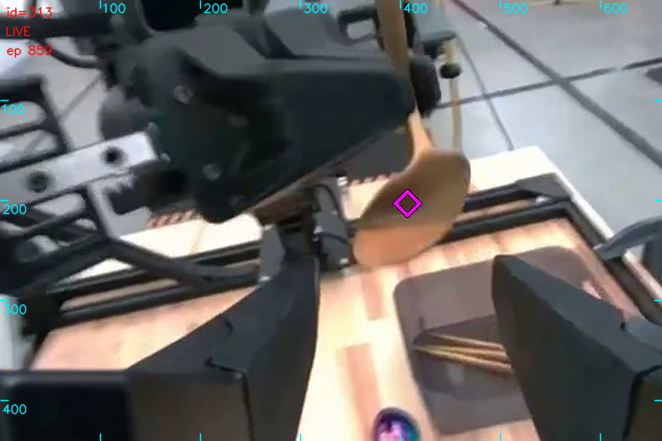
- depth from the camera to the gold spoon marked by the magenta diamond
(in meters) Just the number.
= 0.127
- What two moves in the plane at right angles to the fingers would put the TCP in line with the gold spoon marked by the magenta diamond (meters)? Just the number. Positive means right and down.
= 0.000, -0.008
